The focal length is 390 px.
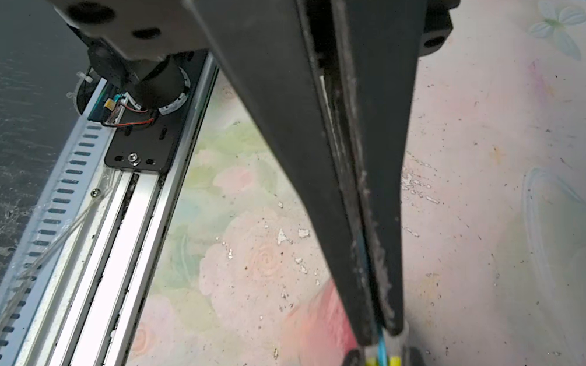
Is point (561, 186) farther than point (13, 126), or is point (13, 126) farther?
point (13, 126)

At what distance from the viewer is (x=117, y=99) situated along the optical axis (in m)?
0.526

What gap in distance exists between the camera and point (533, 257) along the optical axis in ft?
1.339

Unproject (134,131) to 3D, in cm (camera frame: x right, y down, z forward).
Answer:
(-17.7, -5.9, 51.0)

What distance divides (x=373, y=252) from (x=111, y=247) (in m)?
0.441

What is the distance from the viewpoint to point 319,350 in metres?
0.408

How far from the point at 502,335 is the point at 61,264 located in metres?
0.459

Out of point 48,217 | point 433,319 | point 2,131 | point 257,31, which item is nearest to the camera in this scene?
point 257,31

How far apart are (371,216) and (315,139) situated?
0.071 ft

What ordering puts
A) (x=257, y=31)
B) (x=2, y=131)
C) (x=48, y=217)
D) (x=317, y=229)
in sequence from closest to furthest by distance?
1. (x=257, y=31)
2. (x=317, y=229)
3. (x=48, y=217)
4. (x=2, y=131)

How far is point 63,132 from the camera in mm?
531

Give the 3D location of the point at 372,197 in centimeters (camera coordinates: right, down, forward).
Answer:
(1.9, 0.3, 9.0)

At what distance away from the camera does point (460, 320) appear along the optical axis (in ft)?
1.304

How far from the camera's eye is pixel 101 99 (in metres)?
0.538

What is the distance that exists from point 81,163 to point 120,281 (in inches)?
5.66

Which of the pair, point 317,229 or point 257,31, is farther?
point 317,229

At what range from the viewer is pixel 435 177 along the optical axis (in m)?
0.457

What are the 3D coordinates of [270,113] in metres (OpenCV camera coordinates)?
(-0.004, -0.014, 0.084)

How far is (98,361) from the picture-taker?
437 mm

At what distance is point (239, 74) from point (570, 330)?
17.98 inches

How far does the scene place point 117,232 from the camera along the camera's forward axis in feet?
1.599

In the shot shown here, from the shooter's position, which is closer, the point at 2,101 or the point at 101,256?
the point at 101,256

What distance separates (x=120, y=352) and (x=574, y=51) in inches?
26.20
